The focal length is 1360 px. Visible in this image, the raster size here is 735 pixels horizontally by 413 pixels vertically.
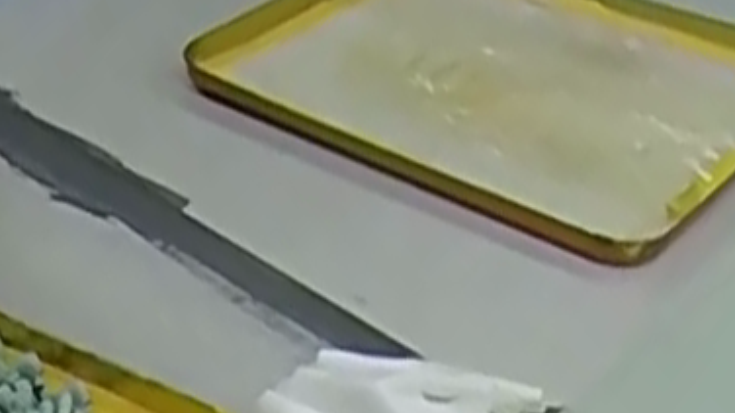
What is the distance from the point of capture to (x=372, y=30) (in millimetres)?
693

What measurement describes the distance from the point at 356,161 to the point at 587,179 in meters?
0.096

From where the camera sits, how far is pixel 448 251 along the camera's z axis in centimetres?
55.7

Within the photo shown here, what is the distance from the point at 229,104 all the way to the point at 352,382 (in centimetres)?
19.5

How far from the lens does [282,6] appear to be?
27.08 inches

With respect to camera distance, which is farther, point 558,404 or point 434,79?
point 434,79

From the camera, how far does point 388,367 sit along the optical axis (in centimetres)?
46.6

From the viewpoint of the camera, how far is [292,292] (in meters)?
0.513

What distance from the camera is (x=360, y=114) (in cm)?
61.2

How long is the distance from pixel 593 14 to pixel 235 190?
0.224 metres

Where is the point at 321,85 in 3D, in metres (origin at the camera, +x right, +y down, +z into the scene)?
(-0.021, -0.056, 0.635)

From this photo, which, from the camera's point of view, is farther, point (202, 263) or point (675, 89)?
point (675, 89)

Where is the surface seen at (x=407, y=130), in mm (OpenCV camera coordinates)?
(17, -33, 597)

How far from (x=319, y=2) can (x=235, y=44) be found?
0.229ft

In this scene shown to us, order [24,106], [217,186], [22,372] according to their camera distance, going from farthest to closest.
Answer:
[24,106]
[217,186]
[22,372]

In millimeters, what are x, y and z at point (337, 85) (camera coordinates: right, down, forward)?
(-14, -56, 635)

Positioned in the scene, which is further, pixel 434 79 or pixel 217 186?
pixel 434 79

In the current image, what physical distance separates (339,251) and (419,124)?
0.078 metres

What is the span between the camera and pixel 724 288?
0.535 m

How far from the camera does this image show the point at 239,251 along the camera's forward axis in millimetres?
536

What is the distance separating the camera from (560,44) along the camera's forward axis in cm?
66.7

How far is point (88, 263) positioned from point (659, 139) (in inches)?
9.86

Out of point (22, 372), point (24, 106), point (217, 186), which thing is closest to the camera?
point (22, 372)
